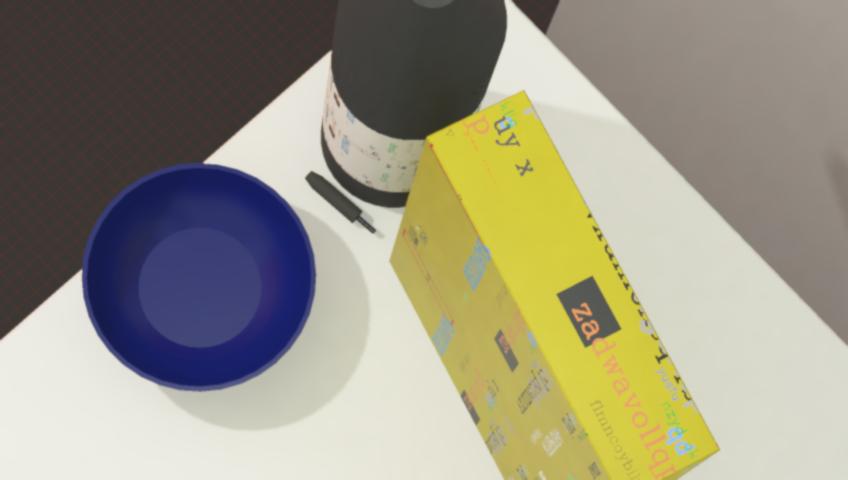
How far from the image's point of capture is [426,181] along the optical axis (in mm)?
1209

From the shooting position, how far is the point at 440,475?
4.616 feet

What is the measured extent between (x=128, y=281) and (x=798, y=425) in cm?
40.9

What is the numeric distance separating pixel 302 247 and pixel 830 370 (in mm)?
328

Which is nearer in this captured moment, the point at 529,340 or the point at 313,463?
the point at 529,340

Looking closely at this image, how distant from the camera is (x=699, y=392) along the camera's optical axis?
4.693ft

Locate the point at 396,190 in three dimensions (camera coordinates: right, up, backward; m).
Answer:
(-0.016, 0.029, -1.398)

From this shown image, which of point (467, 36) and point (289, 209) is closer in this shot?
point (467, 36)

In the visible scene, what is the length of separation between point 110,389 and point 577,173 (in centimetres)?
31.1

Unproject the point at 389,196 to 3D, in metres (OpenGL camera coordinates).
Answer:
(-0.020, 0.026, -1.413)

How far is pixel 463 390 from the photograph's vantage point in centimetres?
139.7

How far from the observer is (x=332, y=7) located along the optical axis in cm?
218.7

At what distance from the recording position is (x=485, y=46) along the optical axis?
1.21 meters

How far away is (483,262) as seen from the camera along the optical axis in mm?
1169

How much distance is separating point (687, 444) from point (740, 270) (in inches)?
13.13

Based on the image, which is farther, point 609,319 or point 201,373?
point 201,373

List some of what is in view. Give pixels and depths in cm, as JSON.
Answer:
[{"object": "plug", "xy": [337, 199], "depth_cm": 142.9}]

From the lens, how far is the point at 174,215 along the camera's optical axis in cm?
141.9
